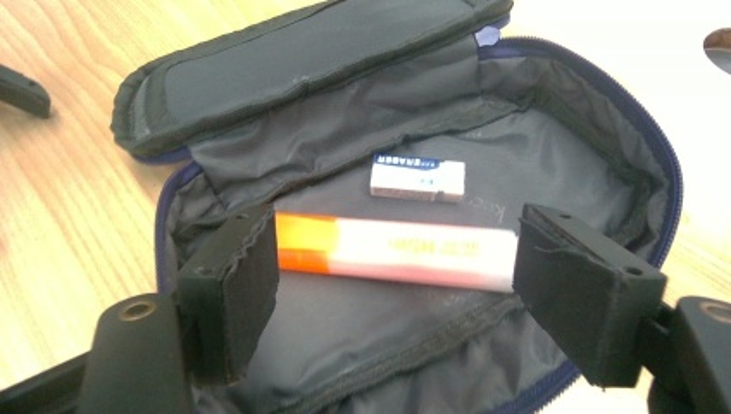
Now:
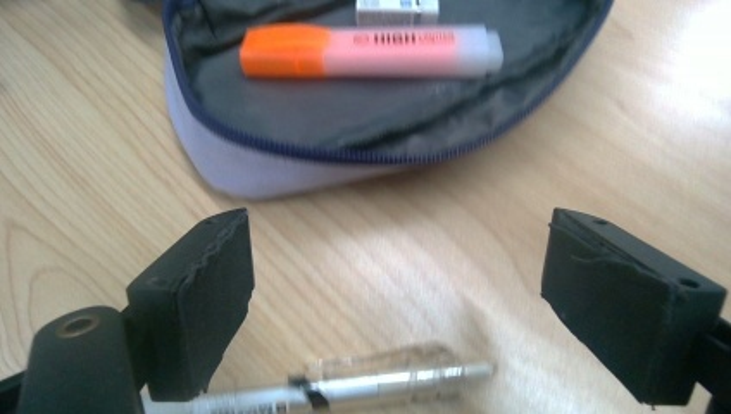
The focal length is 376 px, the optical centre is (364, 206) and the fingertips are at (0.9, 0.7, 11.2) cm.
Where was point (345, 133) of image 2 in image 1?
[346, 361]
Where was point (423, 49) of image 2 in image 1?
[443, 259]
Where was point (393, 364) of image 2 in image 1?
out of view
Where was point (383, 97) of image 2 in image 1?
[395, 304]
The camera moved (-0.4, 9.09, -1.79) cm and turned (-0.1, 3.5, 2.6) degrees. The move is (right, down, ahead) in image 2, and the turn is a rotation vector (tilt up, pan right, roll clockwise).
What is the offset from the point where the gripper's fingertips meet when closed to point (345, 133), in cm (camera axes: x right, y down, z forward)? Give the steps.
Match in image 1: (346, 361)
Lens distortion: small
Without the rotation = (346, 361) rotated by (0.1, -3.5, -2.6) degrees = (330, 362)
Shift in y = 362 − 133 = 229 px
Pixels from centre = 362 − 206 = 156 px
Depth = (focal length × move down − pixels from centre × move ahead) / shift = (376 × 9.09 − 156 × (-1.79)) / 229 = (3417.84 − (-279.24)) / 229 = 3697.08 / 229 = 16.1 cm
Right of the camera = (x − centre x) × depth / focal length = (345 − 364) × 16.1 / 376 = -0.8 cm
Down from the camera = (y − centre y) × depth / focal length = (133 − 206) × 16.1 / 376 = -3.1 cm
From the fingertips = (right, down, depth) − fingertips = (-0.8, -3.1, 16.1) − (0.9, 0.7, 11.2) = (-1.7, -3.8, 4.9) cm
Is that point where the fingertips would close? no
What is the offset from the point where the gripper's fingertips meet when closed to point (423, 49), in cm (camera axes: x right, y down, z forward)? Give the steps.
Match in image 1: (443, 259)
Lens distortion: small
Without the rotation = (443, 259) rotated by (0.1, -3.5, -2.6) degrees = (422, 255)
Shift in y = 255 − 49 = 206 px
Pixels from centre = 255 − 206 = 49 px
Depth = (focal length × move down − pixels from centre × move ahead) / shift = (376 × 9.09 − 49 × (-1.79)) / 206 = (3417.84 − (-87.71)) / 206 = 3505.55 / 206 = 17.0 cm
Right of the camera = (x − centre x) × depth / focal length = (423 − 364) × 17.0 / 376 = 2.7 cm
Down from the camera = (y − centre y) × depth / focal length = (49 − 206) × 17.0 / 376 = -7.1 cm
From the fingertips = (right, down, depth) − fingertips = (2.7, -7.1, 17.0) − (0.9, 0.7, 11.2) = (1.8, -7.8, 5.8) cm
Is that point where the fingertips would close? no
